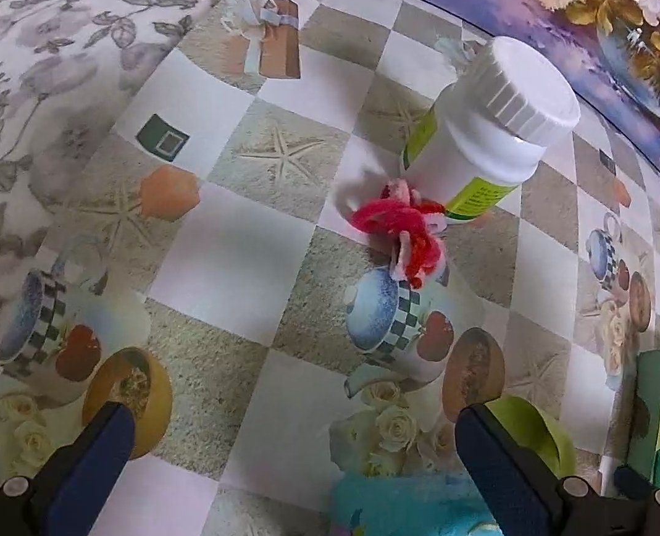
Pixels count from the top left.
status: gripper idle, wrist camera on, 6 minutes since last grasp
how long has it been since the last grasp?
6 minutes
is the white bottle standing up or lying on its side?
standing upright
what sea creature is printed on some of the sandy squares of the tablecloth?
a starfish
Guess how far the spot at pixel (503,441) is from the lens. (Unit: centimeters) Answer in a sentence.
That's 8.4cm.
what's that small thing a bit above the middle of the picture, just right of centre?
it's a fuzzy, twisted bundle in red and pink that looks like pipe cleaners or yarn.
If I'm looking through this camera, how far away is the white bottle at (492,133)? (Unit: centimeters) Tell me briefly.
Somewhere near 14.2cm.
